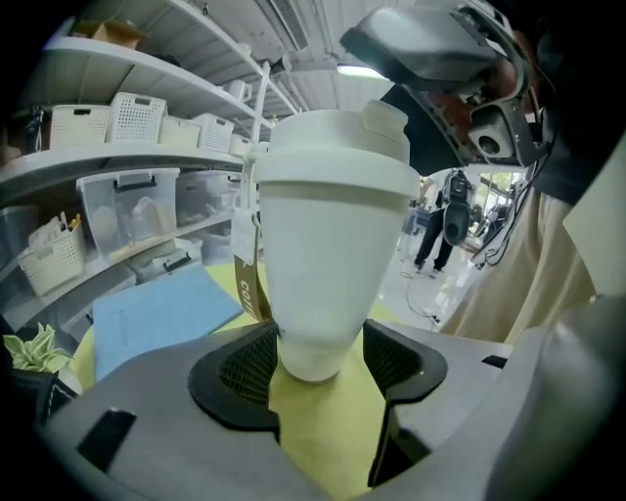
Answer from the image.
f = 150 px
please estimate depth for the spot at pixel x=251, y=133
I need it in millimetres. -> The depth is 1009 mm.
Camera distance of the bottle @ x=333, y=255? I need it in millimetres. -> Looks like 65 mm.
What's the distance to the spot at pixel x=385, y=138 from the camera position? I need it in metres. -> About 0.05 m.
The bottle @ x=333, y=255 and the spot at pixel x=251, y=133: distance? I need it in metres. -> I'd say 1.47 m.
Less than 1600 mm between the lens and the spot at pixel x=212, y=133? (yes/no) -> yes
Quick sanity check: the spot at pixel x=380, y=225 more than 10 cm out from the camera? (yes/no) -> no
